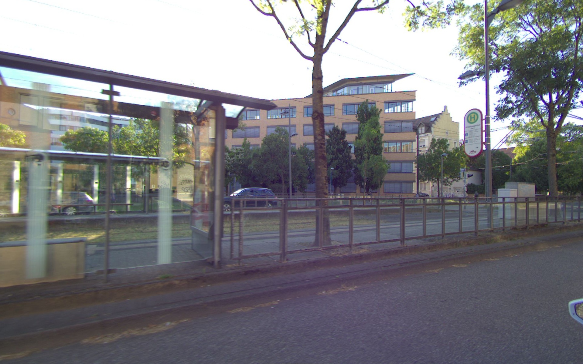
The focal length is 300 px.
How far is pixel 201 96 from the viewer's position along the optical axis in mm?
4314

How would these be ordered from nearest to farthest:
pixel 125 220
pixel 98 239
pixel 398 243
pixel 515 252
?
pixel 398 243 < pixel 515 252 < pixel 98 239 < pixel 125 220

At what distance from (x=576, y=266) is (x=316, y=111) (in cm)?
595

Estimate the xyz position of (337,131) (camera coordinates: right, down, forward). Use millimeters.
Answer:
(7097, -8191, 48196)

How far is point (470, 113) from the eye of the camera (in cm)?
892

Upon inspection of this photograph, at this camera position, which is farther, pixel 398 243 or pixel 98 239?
pixel 98 239

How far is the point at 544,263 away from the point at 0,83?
32.7 feet

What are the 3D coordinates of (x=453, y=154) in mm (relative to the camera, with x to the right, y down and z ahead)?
(23059, -4173, 43134)

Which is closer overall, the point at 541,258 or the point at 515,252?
the point at 541,258

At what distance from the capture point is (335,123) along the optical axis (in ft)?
157

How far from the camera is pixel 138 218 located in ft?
39.4

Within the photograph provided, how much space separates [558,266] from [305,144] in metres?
52.7

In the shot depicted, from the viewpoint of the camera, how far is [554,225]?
9.99 m

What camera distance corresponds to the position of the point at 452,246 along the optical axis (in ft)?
22.5

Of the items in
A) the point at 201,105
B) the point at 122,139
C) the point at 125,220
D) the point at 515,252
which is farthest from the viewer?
the point at 122,139

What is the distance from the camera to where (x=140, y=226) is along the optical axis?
11.0 m

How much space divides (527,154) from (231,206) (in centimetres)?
7213

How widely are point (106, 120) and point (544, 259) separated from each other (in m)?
8.58

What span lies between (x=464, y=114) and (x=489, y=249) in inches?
165

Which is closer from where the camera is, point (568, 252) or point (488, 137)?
point (568, 252)

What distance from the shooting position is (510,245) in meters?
7.37

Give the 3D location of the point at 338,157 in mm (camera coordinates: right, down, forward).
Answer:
(6966, -3992, 46422)

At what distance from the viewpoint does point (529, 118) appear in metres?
12.4
